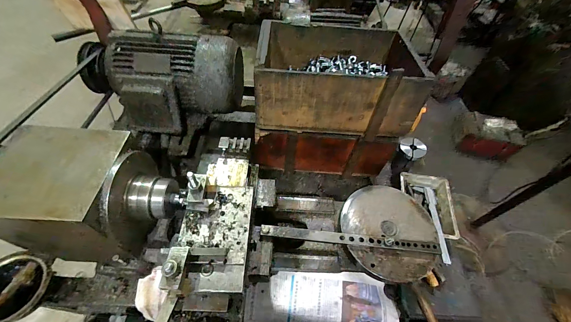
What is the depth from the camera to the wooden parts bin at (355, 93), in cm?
60.3
